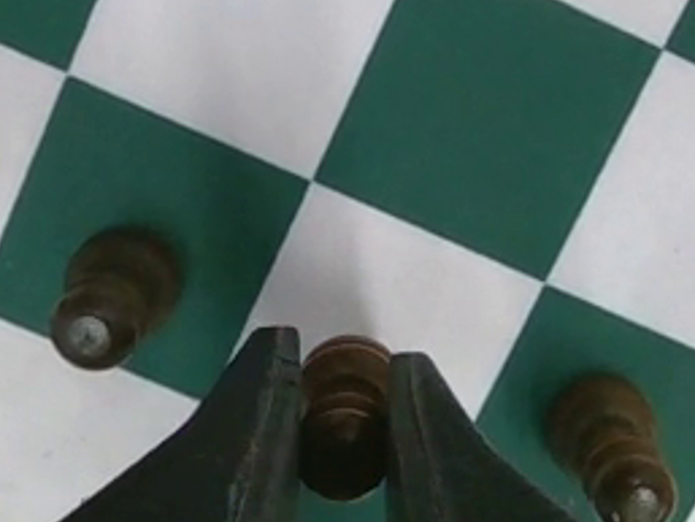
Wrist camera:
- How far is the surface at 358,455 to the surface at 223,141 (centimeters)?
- 4.9 cm.
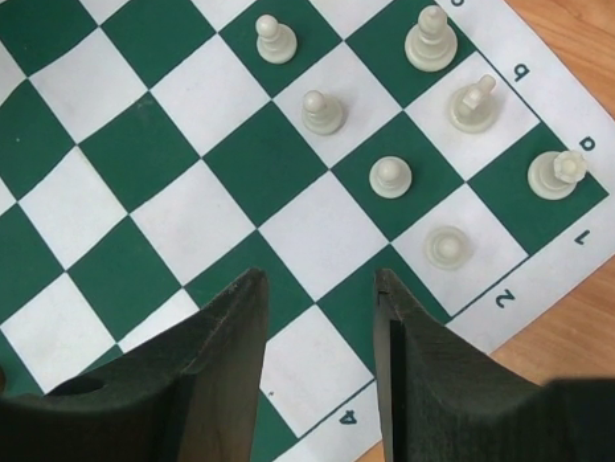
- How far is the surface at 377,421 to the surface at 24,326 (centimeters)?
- 14.9 cm.
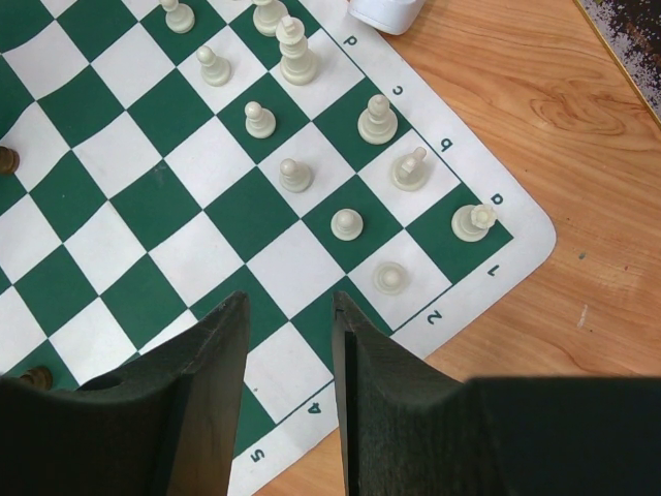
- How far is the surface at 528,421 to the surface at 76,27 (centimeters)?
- 30.3 cm.
